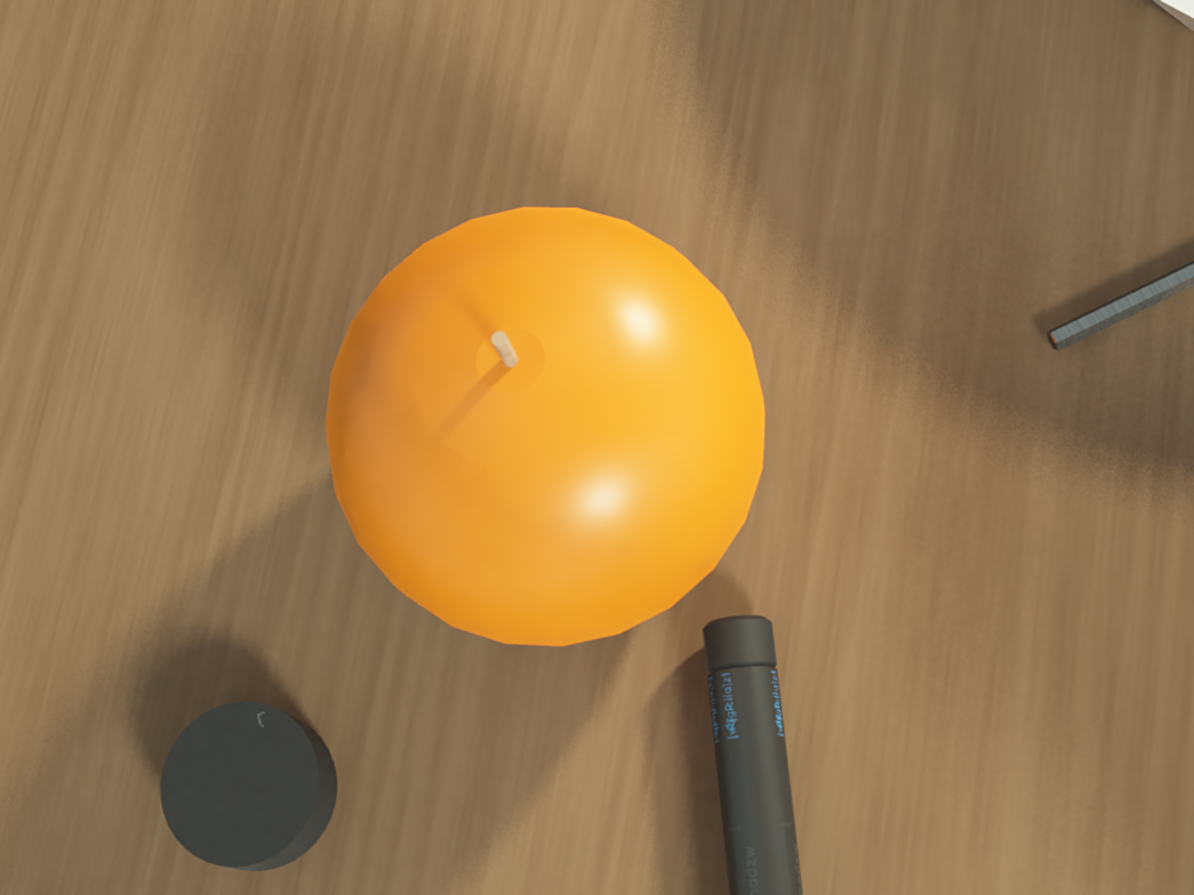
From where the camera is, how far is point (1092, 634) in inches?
13.48

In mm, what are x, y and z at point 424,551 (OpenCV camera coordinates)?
(-29, 18, 302)

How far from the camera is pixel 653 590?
1.014 ft

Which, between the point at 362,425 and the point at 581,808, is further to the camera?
the point at 581,808

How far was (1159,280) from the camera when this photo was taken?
14.04 inches

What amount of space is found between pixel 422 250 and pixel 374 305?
0.01 meters

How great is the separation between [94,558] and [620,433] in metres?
0.14

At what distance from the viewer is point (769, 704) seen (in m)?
0.34

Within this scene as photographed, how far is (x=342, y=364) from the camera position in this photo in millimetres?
314

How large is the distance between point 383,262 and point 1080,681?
0.555 ft

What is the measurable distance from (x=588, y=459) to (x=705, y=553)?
0.108 ft

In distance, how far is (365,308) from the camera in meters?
0.32

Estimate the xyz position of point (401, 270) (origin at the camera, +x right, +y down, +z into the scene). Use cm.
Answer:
(-3.5, -3.1, 31.5)

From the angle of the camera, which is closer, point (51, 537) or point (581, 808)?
point (581, 808)

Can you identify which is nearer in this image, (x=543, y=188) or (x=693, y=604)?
(x=693, y=604)

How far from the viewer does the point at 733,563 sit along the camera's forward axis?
1.167ft

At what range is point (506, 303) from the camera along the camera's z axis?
29.8 cm
